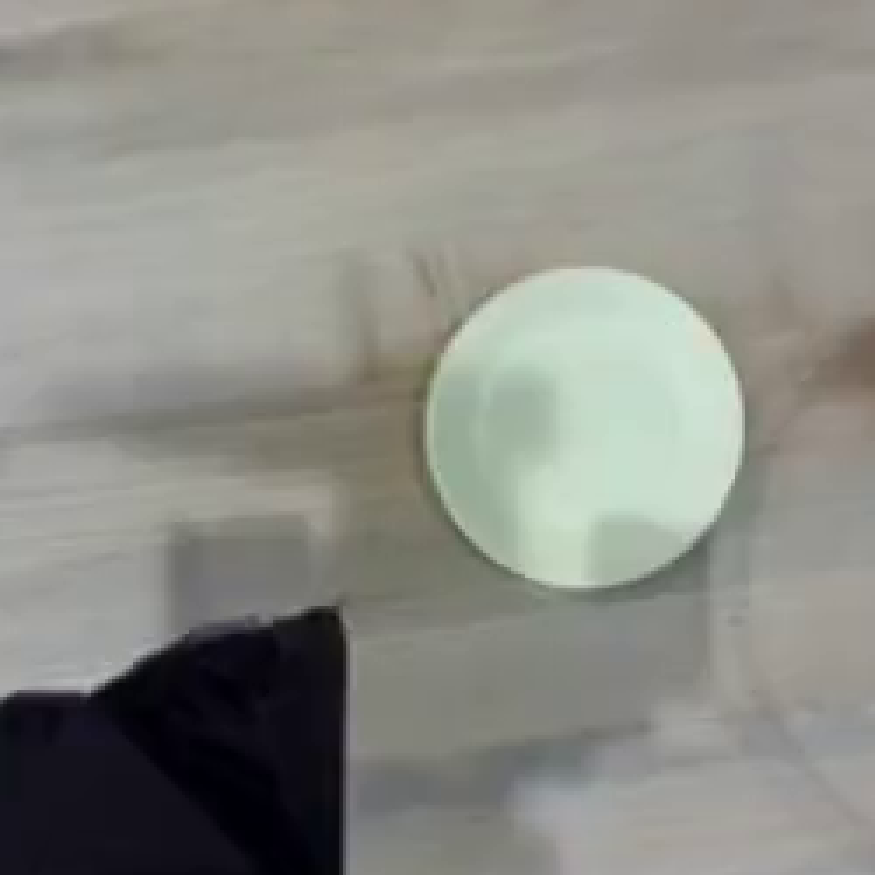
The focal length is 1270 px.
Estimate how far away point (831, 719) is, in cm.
47.5
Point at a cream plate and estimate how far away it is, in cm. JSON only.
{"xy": [586, 425], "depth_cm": 46.3}
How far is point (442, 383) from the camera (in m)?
0.46
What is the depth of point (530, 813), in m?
0.47
